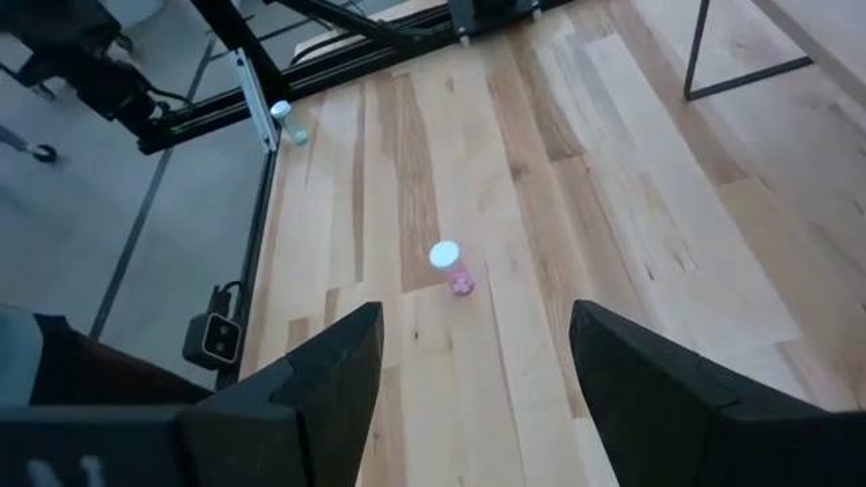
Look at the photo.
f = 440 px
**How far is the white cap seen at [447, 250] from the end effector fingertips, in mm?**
Approx. 272 mm

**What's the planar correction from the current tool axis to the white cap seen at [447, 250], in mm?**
Left by 3 mm / down by 83 mm

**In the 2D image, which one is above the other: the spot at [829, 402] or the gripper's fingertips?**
The gripper's fingertips

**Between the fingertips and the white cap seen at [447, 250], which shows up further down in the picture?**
The fingertips

